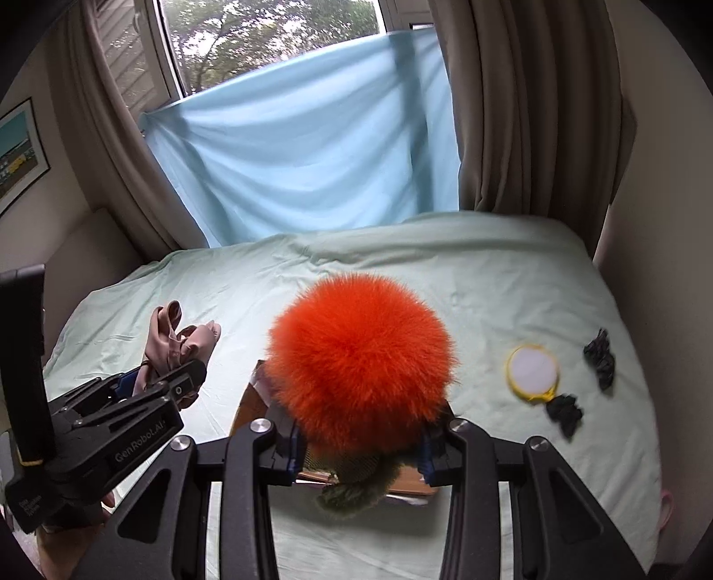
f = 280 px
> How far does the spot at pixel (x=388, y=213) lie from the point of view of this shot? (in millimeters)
Looking through the camera, the spot at pixel (x=388, y=213) is about 1022 mm away.
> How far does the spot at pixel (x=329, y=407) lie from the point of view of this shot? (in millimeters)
Looking through the camera, the spot at pixel (x=329, y=407) is about 76 mm away.
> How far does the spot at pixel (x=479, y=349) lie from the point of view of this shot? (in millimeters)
Looking through the camera, the spot at pixel (x=479, y=349) is about 474 mm away.
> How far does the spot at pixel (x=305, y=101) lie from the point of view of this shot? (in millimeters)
Looking through the camera, the spot at pixel (x=305, y=101) is about 718 mm away.
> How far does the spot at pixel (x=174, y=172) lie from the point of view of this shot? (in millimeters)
Looking through the camera, the spot at pixel (x=174, y=172) is about 943 mm away.
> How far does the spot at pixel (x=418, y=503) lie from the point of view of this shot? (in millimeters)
Looking through the camera, the spot at pixel (x=418, y=503) is about 266 mm away.
